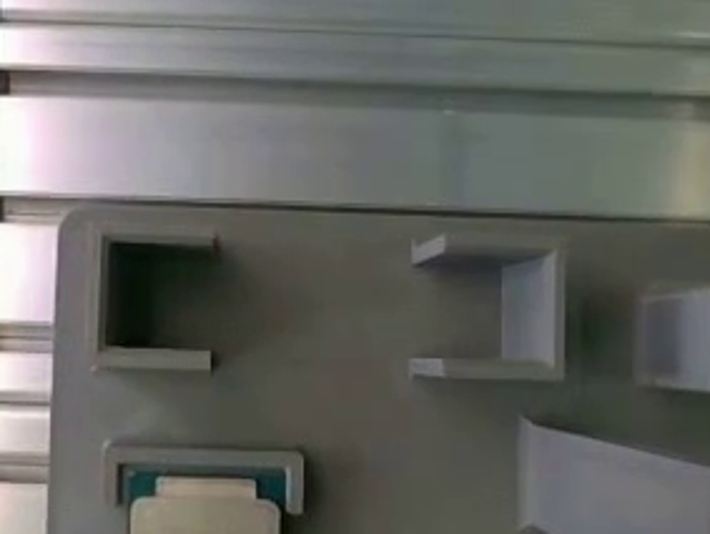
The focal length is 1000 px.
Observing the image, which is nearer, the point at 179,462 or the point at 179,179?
the point at 179,462

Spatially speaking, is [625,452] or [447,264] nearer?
[625,452]

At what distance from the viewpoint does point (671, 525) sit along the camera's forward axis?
21.2cm

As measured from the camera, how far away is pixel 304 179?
0.309 metres

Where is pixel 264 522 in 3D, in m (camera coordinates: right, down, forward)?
(-0.026, 0.073, 0.280)

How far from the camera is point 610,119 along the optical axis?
12.83 inches

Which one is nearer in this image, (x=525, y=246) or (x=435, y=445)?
(x=525, y=246)

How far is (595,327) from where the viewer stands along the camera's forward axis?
1.031ft

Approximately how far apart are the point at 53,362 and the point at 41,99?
0.082 meters

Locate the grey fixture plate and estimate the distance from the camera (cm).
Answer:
(387, 432), 30.2 cm

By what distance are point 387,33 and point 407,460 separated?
0.132 m

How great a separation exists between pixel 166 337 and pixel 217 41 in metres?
0.094

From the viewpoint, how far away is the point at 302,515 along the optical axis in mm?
296

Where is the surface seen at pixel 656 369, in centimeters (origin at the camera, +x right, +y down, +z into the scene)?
(8.7, 3.0, 30.6)

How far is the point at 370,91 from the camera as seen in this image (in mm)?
315

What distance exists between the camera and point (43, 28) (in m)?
0.301

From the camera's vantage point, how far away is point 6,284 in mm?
294

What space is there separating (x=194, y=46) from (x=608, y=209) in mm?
139
